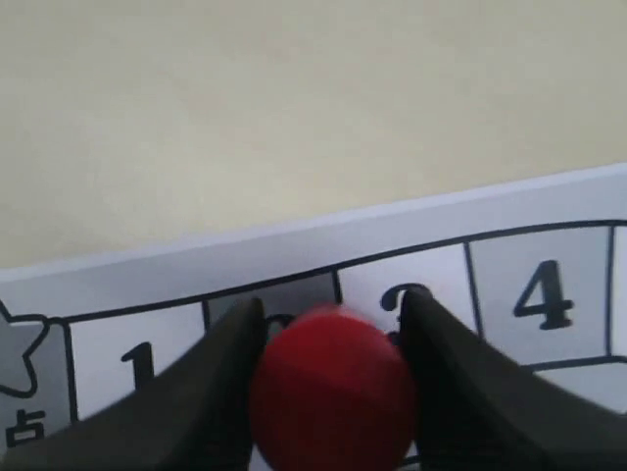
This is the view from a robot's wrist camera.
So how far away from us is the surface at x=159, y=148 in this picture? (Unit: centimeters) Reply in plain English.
The distance from the camera to the surface at x=159, y=148 is 17cm.

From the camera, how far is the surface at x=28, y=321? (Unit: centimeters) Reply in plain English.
The depth of the surface at x=28, y=321 is 17cm.

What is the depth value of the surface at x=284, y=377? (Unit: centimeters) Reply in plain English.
The z-distance from the camera to the surface at x=284, y=377 is 10cm.

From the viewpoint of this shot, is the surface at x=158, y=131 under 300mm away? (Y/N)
Y

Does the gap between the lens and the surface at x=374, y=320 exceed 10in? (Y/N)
N

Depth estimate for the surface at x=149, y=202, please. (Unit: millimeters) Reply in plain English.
Relative to the camera, the surface at x=149, y=202 sits at a depth of 172mm.

